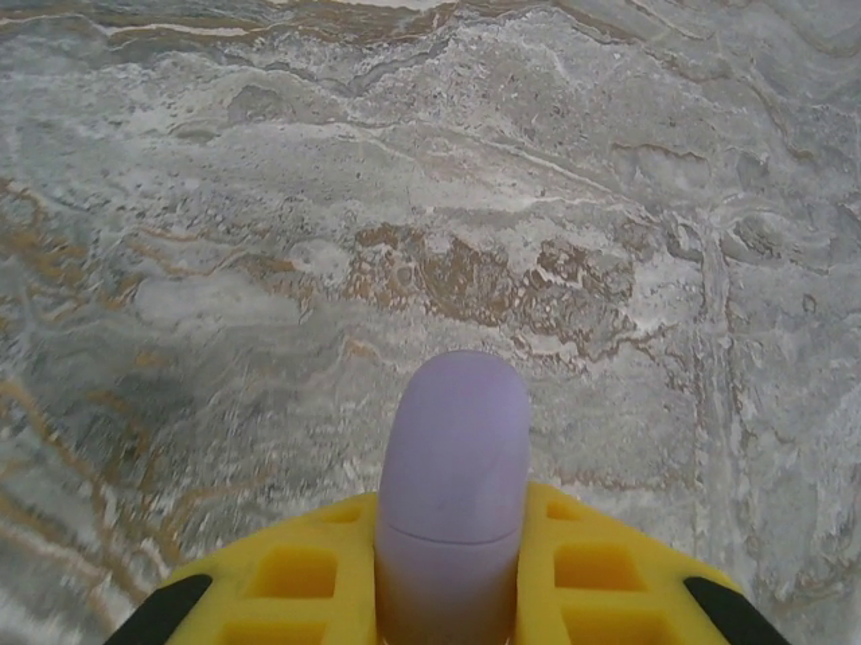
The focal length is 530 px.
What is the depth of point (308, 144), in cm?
15.4
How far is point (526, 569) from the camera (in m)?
0.06
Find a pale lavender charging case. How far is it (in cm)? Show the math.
Pixel: (452, 487)
Edges: (380, 493), (523, 505)
Apparent span = sqrt((523 - 380)**2 + (505 - 493)**2) = 144 px
Real span ~ 1.9 cm
Depth = focal length * real span / apparent span = 530 * 1.9 / 144 = 7.0 cm
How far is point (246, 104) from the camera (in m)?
0.15
